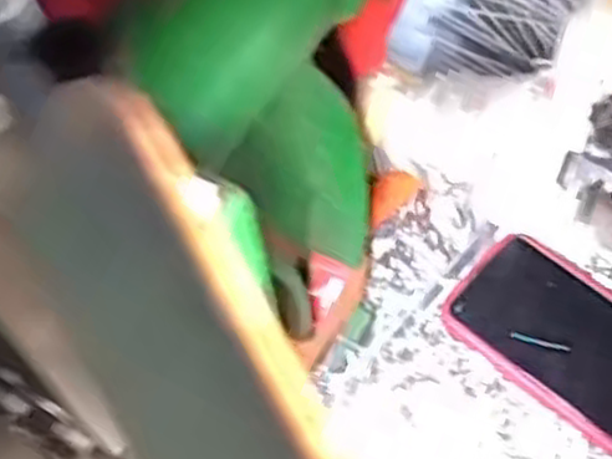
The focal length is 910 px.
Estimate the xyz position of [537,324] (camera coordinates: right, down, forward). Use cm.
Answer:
(12.4, 5.0, 47.8)

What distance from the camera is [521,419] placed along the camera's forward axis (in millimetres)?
458

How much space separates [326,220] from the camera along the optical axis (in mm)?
461

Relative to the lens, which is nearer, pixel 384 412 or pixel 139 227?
pixel 139 227

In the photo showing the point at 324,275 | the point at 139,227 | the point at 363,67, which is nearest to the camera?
the point at 139,227

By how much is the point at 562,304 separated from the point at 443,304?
0.07 meters

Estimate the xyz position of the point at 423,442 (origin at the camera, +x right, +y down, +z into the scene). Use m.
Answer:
(0.058, 0.106, 0.447)

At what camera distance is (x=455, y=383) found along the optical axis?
46.2 centimetres

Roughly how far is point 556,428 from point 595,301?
76 mm

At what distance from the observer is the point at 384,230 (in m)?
0.54

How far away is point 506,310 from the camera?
481 millimetres

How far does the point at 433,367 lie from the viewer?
1.527 ft

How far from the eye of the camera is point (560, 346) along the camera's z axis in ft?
1.53

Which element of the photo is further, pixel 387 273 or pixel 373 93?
pixel 387 273

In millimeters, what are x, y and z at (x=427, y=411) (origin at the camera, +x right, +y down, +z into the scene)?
(61, 91, 452)

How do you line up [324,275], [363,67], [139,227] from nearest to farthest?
[139,227] < [363,67] < [324,275]

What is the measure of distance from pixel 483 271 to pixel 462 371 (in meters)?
0.06

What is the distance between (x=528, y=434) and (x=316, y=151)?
0.588 feet

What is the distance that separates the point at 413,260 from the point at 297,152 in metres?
0.14

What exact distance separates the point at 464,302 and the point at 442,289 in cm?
1.4

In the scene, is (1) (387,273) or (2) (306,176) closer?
(2) (306,176)

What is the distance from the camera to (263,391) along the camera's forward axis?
0.449 feet

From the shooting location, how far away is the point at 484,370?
1.531 ft
